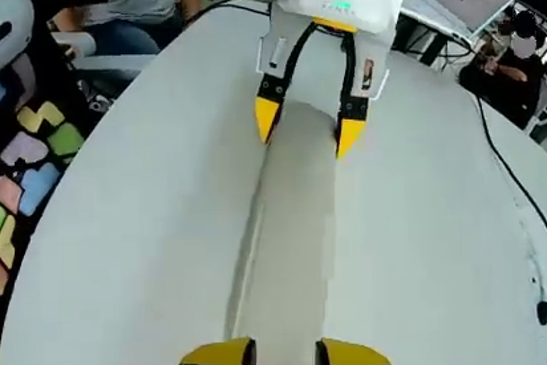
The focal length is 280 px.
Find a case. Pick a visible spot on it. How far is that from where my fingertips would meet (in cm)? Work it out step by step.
Where the fingertips would meet: pixel (310, 328), depth ≈ 12.8 cm
Case: pixel (299, 283), depth ≈ 17.1 cm
Ahead = object depth - fingertip depth = 17.1 - 12.8 = 4.3 cm
Right of the fingertips ≈ -0.4 cm
Down from the fingertips ≈ -1.2 cm
Straight-line distance = √(ahead² + right² + down²) = √(4.3² + (-0.4)² + (-1.2)²) = 4.5 cm
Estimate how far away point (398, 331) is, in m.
0.20
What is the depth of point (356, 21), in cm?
11.7
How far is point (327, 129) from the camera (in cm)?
24.4
